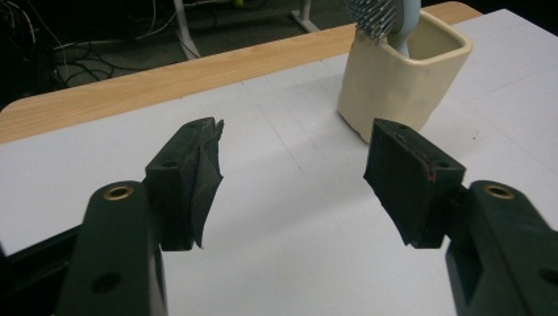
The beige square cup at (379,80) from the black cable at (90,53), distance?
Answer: The segment joining the beige square cup at (379,80) and the black cable at (90,53) has a length of 170.4 centimetres.
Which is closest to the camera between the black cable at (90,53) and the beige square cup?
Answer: Comparing the black cable at (90,53) with the beige square cup, the nearer to the camera is the beige square cup.
